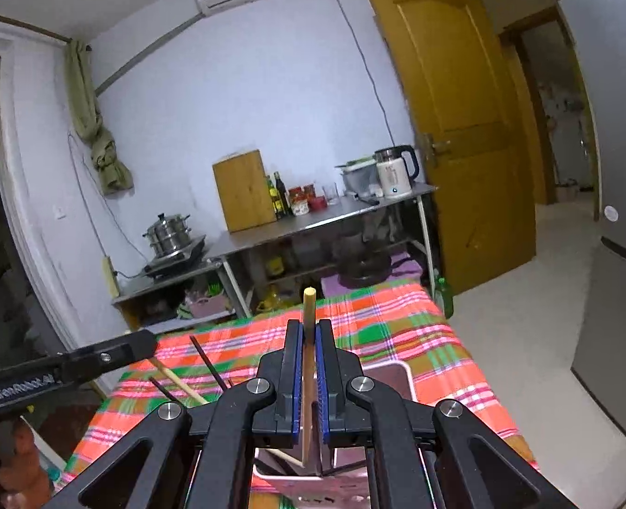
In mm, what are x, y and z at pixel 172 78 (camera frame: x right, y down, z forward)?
(-869, -1107, 1381)

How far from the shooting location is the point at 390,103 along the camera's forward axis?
5.066ft

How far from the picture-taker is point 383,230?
64.44 inches

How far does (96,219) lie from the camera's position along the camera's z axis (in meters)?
1.285

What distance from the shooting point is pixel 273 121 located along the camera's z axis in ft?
5.054

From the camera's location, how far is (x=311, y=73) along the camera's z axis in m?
1.461

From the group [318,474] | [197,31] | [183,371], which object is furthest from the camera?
[197,31]

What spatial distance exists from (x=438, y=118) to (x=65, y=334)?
219.8cm

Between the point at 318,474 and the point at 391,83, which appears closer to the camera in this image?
the point at 318,474

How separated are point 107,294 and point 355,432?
1.655m

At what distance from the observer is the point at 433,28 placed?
1082 mm

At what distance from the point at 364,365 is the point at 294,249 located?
4.138ft

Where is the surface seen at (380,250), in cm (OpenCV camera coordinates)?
(38.2, -2.5, 158.6)

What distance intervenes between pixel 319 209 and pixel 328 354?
148.4 cm

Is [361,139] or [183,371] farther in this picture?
[361,139]

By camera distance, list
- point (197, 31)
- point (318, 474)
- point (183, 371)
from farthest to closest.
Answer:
point (197, 31) > point (183, 371) > point (318, 474)

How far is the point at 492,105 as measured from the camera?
4.079 feet

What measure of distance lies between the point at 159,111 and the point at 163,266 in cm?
98.9

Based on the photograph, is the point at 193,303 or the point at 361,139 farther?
the point at 361,139

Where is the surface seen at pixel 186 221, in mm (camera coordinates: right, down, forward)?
(-796, -208, 1680)

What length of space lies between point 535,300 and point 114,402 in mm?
1897

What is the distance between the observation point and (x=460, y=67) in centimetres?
116.3

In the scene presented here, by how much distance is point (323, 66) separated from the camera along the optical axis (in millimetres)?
1448
